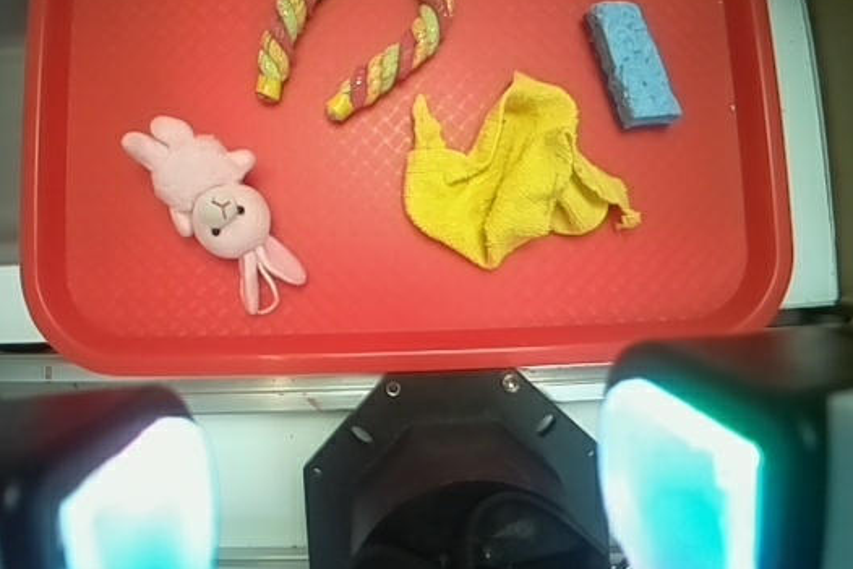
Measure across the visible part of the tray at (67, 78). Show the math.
True size ≈ 40.5 cm
Opposite edges: (25, 105), (777, 105)
Size in pixels = 777 - 25 = 752 px
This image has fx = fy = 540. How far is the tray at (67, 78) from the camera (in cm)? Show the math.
Distance from the camera = focal length * true size / size in pixels = 540 * 40.5 / 752 = 29.1 cm
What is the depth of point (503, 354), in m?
0.266
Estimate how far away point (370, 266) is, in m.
0.281
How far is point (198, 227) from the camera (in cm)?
25.3
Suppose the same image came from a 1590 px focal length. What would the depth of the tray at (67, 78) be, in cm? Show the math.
Distance from the camera = focal length * true size / size in pixels = 1590 * 40.5 / 752 = 85.6 cm
